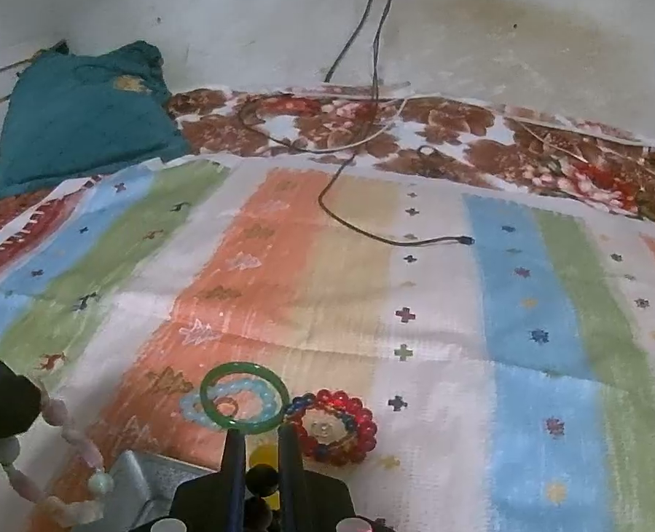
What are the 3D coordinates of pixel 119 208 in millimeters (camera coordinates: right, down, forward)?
(-316, -98, 638)

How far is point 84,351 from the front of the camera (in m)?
0.380

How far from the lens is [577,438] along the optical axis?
0.316 m

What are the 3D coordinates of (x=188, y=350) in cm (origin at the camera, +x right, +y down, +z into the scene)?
(-12.6, 7.6, 38.9)

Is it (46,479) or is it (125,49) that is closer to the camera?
(46,479)

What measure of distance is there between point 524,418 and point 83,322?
43.2cm

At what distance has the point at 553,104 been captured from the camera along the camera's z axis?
35.98 inches

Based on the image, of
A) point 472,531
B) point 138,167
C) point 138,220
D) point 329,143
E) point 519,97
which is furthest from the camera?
point 519,97

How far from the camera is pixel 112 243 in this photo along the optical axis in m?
0.553

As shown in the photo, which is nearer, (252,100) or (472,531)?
(472,531)

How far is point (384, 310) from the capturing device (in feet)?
1.463

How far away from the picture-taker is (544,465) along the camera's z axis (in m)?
0.296

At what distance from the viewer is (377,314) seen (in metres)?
0.441

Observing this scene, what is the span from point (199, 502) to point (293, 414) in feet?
0.881

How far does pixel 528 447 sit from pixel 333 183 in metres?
0.498

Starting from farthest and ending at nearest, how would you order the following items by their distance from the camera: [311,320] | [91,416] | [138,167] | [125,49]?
[125,49] > [138,167] > [311,320] > [91,416]

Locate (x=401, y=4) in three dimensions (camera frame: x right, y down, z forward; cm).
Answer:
(18.2, -59.8, 88.6)

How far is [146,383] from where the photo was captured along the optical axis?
13.72 inches

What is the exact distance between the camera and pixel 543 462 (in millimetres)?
299

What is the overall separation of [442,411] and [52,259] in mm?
516

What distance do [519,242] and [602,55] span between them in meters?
0.646

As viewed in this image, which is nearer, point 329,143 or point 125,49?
point 329,143

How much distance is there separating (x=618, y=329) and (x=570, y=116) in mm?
685
